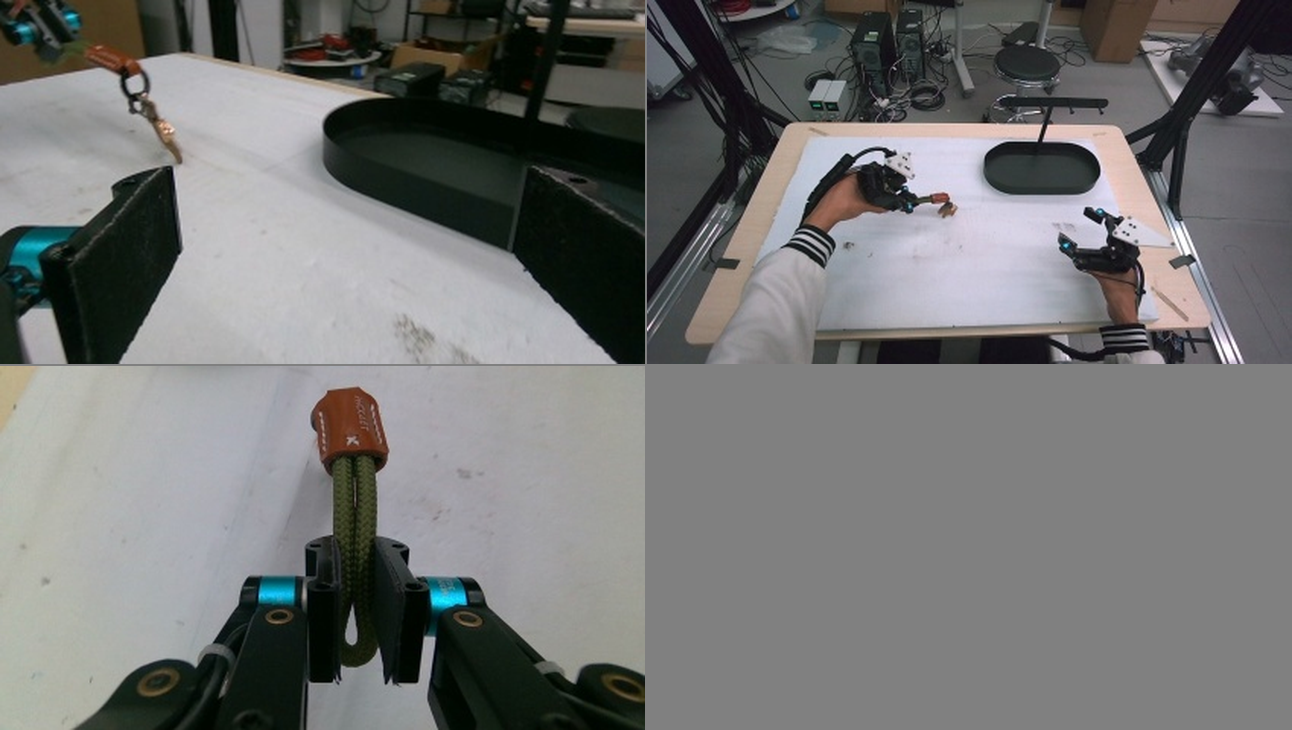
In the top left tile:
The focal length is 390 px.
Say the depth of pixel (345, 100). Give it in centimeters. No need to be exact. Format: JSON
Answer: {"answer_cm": 48}
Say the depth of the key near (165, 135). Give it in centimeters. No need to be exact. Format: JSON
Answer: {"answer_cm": 31}
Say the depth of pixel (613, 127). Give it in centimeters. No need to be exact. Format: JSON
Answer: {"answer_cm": 96}
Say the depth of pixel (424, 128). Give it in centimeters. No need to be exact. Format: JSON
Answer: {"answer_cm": 40}
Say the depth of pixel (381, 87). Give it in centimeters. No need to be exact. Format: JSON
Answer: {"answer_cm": 177}
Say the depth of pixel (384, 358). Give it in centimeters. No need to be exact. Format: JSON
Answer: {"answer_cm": 17}
